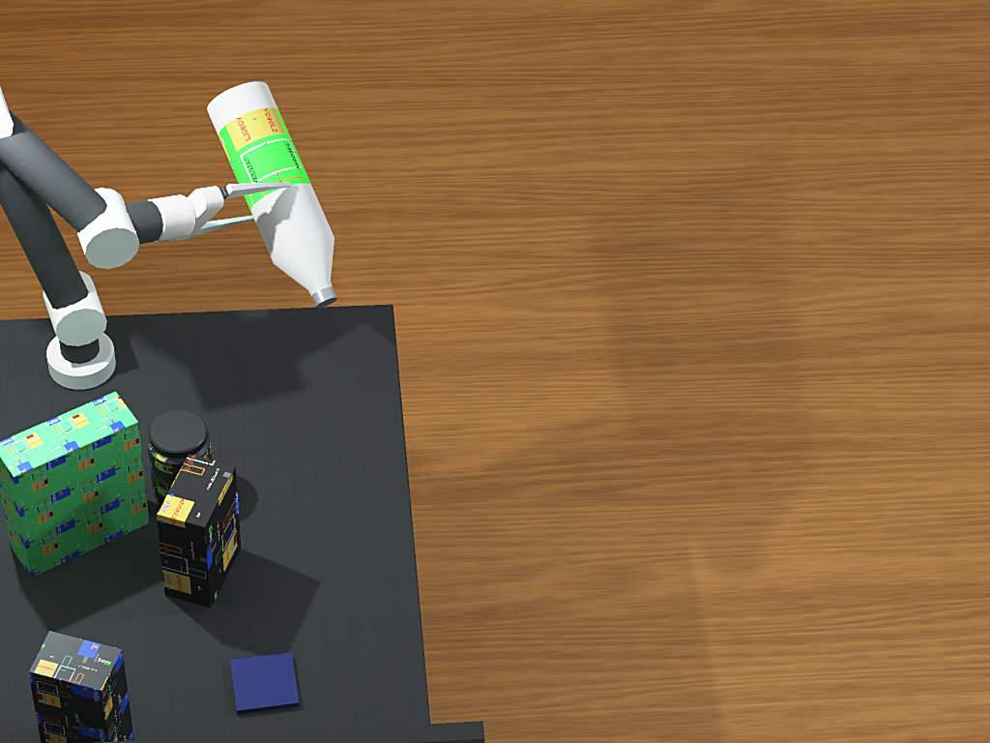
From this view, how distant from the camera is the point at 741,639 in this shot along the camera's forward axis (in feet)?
12.309

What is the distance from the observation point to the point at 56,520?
296.3 cm

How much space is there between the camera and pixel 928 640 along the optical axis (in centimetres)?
376.5

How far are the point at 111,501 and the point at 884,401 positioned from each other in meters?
1.610

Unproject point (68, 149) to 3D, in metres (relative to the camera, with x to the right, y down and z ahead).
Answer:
(-0.805, -0.418, 4.471)

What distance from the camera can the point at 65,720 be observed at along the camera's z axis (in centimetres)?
274.5

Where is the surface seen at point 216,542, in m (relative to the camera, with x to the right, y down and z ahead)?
(-0.345, 0.211, 2.932)

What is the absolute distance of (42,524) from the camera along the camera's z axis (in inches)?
116.24

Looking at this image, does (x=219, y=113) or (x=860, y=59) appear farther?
(x=860, y=59)

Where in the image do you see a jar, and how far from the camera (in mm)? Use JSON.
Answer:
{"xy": [174, 447], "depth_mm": 3009}

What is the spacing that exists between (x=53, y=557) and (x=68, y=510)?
81mm

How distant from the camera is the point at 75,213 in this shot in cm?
293.7

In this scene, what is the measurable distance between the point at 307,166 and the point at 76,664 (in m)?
1.907

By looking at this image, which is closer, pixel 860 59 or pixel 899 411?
pixel 899 411

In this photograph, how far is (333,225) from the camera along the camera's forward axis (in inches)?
171.56

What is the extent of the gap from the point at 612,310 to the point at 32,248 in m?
1.444

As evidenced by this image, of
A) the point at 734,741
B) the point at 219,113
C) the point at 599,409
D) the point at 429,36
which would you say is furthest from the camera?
the point at 429,36

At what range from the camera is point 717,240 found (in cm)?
437.0
